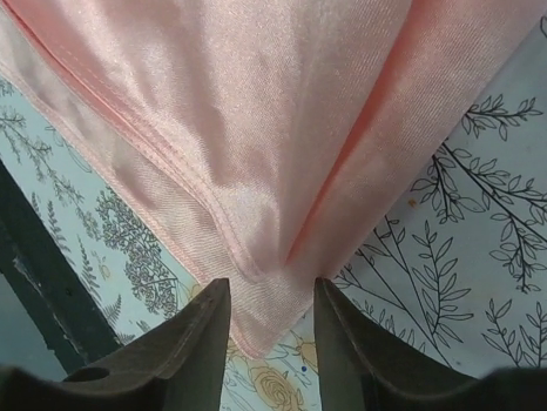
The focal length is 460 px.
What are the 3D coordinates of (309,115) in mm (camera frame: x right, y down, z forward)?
(10, -25, 132)

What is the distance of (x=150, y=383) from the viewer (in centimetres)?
6.5

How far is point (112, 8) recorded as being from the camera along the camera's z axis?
0.175 m

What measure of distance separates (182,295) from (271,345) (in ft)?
0.206

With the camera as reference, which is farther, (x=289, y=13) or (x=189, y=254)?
(x=189, y=254)

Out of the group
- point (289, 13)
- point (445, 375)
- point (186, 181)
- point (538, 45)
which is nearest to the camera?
point (445, 375)

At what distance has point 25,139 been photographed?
0.270 m

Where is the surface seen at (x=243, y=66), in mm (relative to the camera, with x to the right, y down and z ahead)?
(-10, -44, 149)

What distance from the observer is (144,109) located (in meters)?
0.184

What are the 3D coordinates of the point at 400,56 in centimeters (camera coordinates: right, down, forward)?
(3.2, -3.7, 11.6)

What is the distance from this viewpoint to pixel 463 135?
11.7 cm

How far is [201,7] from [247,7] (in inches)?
0.72

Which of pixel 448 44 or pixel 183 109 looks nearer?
pixel 448 44

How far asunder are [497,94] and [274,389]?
0.512ft

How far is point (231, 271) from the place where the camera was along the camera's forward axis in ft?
0.612

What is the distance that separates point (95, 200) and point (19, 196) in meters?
0.097

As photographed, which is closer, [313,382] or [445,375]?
[445,375]

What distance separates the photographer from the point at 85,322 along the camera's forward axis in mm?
317

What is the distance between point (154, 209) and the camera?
20.4cm

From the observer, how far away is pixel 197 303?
11.7cm

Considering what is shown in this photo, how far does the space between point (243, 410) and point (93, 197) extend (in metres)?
0.136

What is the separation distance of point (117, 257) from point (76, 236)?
0.129 ft

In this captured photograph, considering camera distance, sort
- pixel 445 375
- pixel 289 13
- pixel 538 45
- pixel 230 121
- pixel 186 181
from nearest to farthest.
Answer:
pixel 445 375
pixel 538 45
pixel 289 13
pixel 230 121
pixel 186 181
